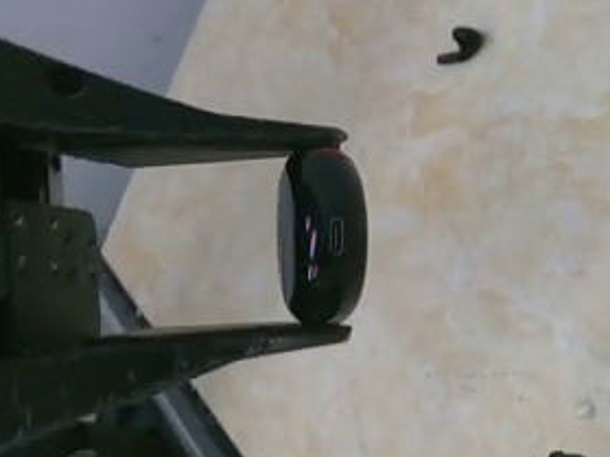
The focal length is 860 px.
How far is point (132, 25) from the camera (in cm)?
76.0
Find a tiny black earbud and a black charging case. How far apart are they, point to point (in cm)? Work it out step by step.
Tiny black earbud: at (468, 38), depth ≈ 45.4 cm
Black charging case: at (322, 213), depth ≈ 21.6 cm
Difference in the image plane ≈ 14.8 cm
Depth difference = 45.4 − 21.6 = 23.8 cm
Distance = √(difference in the image plane² + depth difference²) = √(14.8² + 23.8²) = 28.0 cm
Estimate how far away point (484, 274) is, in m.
0.428
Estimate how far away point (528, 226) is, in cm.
41.4
